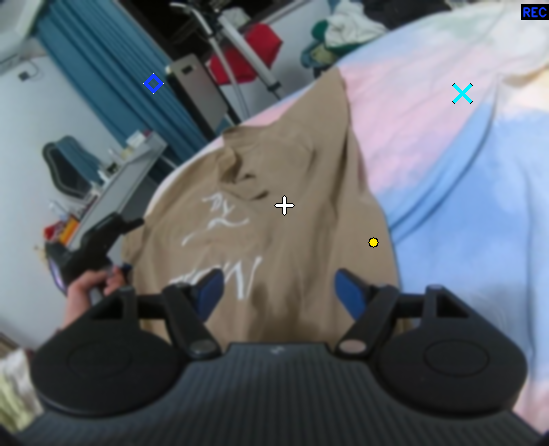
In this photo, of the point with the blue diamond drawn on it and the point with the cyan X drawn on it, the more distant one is the point with the blue diamond drawn on it.
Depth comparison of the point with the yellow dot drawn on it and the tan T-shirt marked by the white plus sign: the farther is the tan T-shirt marked by the white plus sign.
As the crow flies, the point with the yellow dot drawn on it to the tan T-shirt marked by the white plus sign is five inches.
